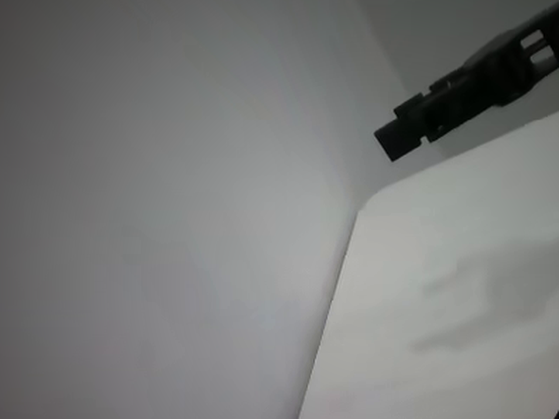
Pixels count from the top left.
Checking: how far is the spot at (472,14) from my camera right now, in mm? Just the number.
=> 892
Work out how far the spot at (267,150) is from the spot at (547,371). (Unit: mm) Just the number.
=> 283
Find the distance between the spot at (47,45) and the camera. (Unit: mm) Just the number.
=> 452
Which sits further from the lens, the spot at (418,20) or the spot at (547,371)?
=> spot at (418,20)
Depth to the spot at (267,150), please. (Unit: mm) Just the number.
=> 661
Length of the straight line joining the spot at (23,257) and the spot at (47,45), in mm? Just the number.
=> 124
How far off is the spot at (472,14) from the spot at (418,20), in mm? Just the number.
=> 55
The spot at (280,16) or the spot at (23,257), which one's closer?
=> spot at (23,257)
